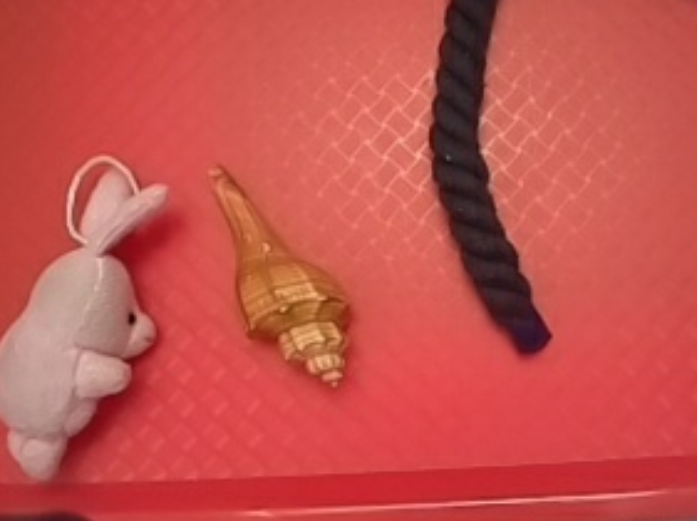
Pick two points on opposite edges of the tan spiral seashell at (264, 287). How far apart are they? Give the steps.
Physical span ~ 2.7 cm
Endpoints: (241, 311), (297, 255)
Span in pixels = sqrt((297 - 241)**2 + (311 - 255)**2) = 79 px
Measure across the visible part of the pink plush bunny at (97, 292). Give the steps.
Physical span ~ 10.5 cm
Endpoints: (17, 465), (147, 186)
Span in pixels = sqrt((147 - 17)**2 + (465 - 186)**2) = 308 px
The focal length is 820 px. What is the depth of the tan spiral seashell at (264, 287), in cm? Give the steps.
Depth = focal length * physical span / span in pixels = 820 * 2.7 / 79 = 28.0 cm
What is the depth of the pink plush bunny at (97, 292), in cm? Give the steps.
Depth = focal length * physical span / span in pixels = 820 * 10.5 / 308 = 28.0 cm
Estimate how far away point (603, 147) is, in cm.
29.5
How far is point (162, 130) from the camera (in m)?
0.301
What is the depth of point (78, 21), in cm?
30.5
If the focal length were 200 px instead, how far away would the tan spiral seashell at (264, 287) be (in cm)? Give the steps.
Depth = focal length * physical span / span in pixels = 200 * 2.7 / 79 = 6.8 cm
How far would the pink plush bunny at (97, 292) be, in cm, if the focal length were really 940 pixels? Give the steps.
Depth = focal length * physical span / span in pixels = 940 * 10.5 / 308 = 32.0 cm
